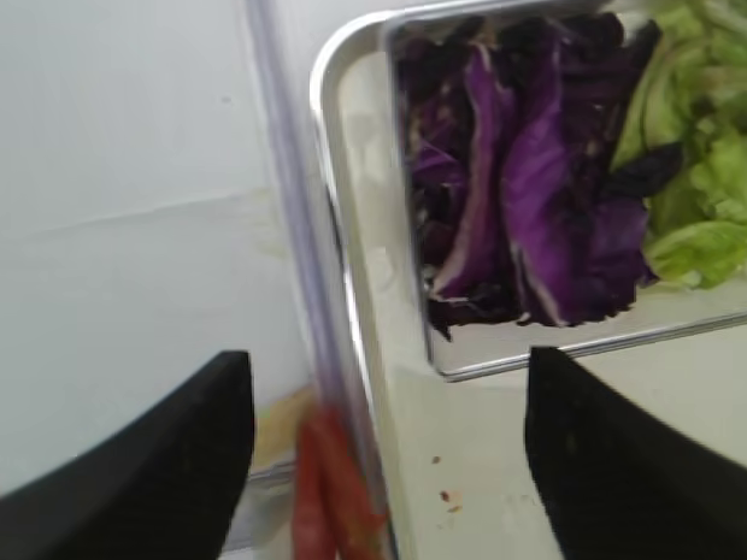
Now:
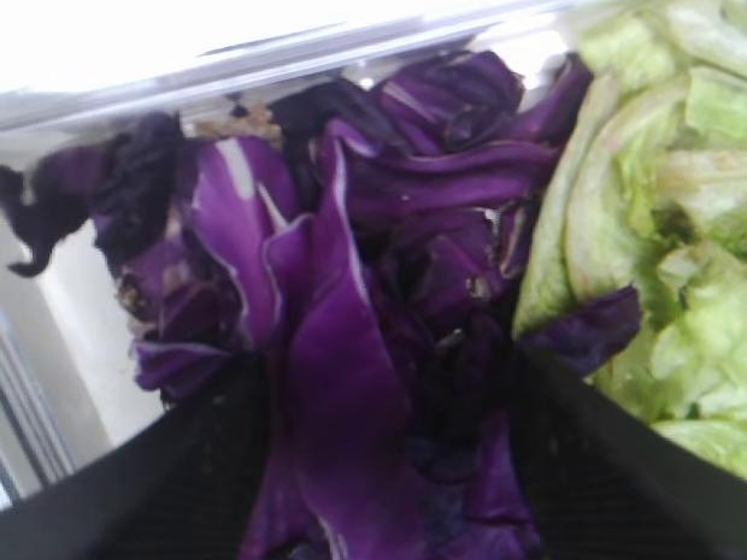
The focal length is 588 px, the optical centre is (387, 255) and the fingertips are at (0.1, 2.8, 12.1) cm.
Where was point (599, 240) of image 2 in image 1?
[661, 118]
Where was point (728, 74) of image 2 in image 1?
[732, 33]
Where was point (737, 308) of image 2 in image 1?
[736, 154]
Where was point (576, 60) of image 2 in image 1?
[653, 23]
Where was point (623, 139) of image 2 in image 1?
[677, 62]
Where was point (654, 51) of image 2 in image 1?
[694, 21]
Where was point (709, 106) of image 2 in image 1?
[723, 48]
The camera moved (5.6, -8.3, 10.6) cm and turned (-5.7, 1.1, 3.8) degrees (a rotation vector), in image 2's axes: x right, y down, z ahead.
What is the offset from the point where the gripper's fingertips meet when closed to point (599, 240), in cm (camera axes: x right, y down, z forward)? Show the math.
Match in image 1: (661, 118)
Lens distortion: small
With the camera's turn undone = (661, 118) rotated by (5.7, -1.1, -3.8) degrees = (644, 38)
Shift in y = 38 - 240 = -202 px
Pixels from centre = 38 - 255 = -217 px
Depth = (focal length × move down - pixels from centre × move ahead) / shift = (588 × (-8.3) - (-217) × 10.6) / (-202) = (-4880.4 - (-2300.2)) / (-202) = -2580.2 / (-202) = 12.8 cm
Right of the camera = (x - centre x) × depth / focal length = (599 - 387) × 12.8 / 588 = 4.6 cm
Down from the camera = (y - centre y) × depth / focal length = (240 - 255) × 12.8 / 588 = -0.3 cm
From the fingertips = (right, down, depth) - fingertips = (4.6, -0.3, 12.8) - (0.1, 2.8, 12.1) = (4.5, -3.1, 0.7) cm
Would closing now pinch that exact spot? no
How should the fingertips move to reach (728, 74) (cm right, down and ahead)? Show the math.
Match in image 1: (732, 33)
Lens distortion: small
With the camera's turn undone = (732, 33) rotated by (5.7, -1.1, -3.8) degrees = (714, -57)
Shift in y = -57 - 74 = -131 px
Pixels from centre = -57 - 255 = -312 px
Depth = (focal length × move down - pixels from centre × move ahead) / shift = (588 × (-8.3) - (-312) × 10.6) / (-131) = (-4880.4 - (-3307.2)) / (-131) = -1573.2 / (-131) = 12.0 cm
Right of the camera = (x - centre x) × depth / focal length = (728 - 387) × 12.0 / 588 = 7.0 cm
Down from the camera = (y - centre y) × depth / focal length = (74 - 255) × 12.0 / 588 = -3.7 cm
From the fingertips = (right, down, depth) - fingertips = (7.0, -3.7, 12.0) - (0.1, 2.8, 12.1) = (6.9, -6.5, -0.1) cm
Would closing now pinch that exact spot? no
